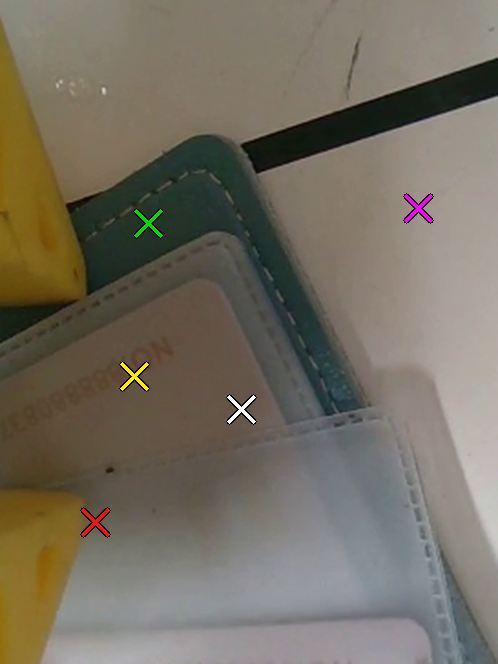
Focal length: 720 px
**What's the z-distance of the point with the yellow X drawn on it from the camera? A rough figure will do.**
89 millimeters

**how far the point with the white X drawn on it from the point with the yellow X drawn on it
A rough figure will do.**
14 millimeters

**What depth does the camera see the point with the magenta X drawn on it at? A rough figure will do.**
83 millimeters

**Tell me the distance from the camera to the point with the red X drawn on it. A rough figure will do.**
93 millimeters

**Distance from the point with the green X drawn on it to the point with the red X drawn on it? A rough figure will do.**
38 millimeters

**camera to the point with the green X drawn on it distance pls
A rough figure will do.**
90 millimeters

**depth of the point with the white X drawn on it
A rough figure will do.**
86 millimeters

